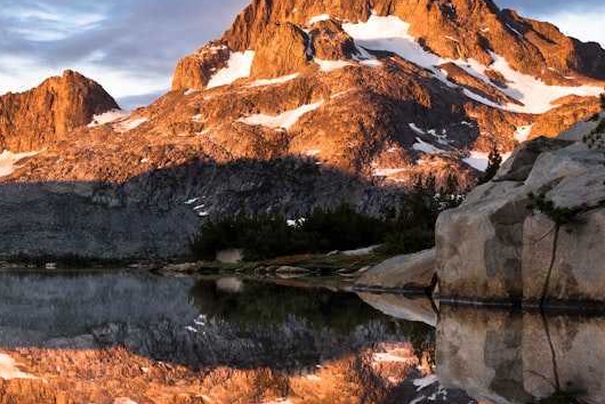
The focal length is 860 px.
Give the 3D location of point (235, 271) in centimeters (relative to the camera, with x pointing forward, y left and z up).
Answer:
(6482, 502, -522)

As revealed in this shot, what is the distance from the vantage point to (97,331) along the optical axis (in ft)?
62.3

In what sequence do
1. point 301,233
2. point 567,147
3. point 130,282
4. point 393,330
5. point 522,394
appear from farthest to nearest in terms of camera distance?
point 301,233
point 130,282
point 567,147
point 393,330
point 522,394

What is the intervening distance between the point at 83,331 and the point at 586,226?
12340 millimetres

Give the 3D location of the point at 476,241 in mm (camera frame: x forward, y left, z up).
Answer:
(25803, -5227, -1190)

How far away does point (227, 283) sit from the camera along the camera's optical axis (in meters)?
47.2

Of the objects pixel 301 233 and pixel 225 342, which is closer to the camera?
pixel 225 342

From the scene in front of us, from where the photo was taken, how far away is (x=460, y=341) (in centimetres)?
1547

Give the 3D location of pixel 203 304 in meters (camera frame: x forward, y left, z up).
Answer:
(28.61, 3.29, -3.41)

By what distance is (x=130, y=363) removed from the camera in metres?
13.3

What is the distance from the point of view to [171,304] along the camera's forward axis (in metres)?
29.4

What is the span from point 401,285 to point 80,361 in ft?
72.8

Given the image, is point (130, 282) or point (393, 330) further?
point (130, 282)

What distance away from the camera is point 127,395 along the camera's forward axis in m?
10.1

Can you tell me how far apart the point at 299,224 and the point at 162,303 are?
42.6 m

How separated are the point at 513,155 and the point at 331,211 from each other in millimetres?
42506

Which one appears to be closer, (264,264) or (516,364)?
(516,364)

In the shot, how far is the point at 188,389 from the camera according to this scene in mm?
10585

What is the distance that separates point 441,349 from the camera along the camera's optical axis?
1452 cm

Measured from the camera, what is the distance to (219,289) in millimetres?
40192

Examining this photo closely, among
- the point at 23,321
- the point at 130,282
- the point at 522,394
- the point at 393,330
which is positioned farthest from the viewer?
the point at 130,282

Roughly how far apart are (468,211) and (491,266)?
196 centimetres

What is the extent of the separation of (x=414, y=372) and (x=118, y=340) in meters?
7.19
